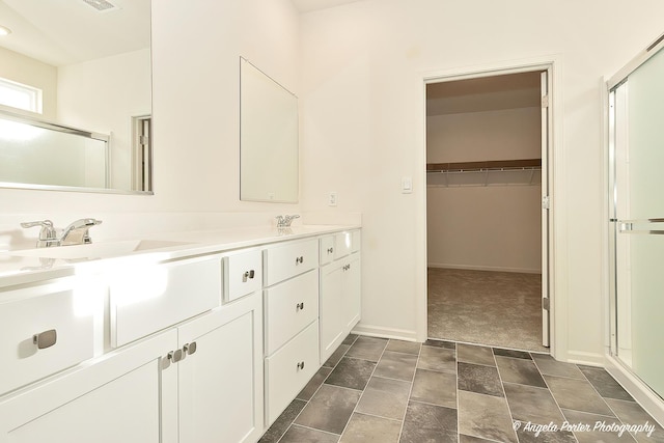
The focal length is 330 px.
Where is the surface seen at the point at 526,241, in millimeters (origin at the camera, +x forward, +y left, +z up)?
(5020, -2964, -300)

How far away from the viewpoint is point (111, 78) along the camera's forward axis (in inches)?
50.7

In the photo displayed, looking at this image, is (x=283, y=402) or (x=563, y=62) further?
(x=563, y=62)

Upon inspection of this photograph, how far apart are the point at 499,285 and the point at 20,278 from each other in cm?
457

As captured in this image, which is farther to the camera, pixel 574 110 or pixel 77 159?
pixel 574 110

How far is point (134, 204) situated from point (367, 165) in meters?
1.73

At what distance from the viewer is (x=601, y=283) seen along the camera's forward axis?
2.12 m

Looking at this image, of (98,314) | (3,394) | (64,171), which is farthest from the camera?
(64,171)

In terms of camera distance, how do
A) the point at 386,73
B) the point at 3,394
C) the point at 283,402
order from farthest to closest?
the point at 386,73 > the point at 283,402 > the point at 3,394

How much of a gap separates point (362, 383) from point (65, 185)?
1.69 meters

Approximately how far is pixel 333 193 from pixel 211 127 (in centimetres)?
120

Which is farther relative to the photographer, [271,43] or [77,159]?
[271,43]

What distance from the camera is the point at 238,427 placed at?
116 centimetres

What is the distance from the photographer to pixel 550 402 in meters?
1.69

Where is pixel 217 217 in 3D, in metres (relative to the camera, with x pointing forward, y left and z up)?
(1.82, 0.63, 0.02)

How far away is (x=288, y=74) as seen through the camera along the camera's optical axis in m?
2.66

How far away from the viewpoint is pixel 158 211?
4.84ft

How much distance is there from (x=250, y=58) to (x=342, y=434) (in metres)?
2.20

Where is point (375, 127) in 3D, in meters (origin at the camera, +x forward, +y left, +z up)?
(2.62, -0.34, 0.75)

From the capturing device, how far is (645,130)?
70.6 inches

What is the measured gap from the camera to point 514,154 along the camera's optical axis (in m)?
4.98

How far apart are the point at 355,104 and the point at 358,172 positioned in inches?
22.0

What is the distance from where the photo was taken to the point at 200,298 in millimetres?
1008
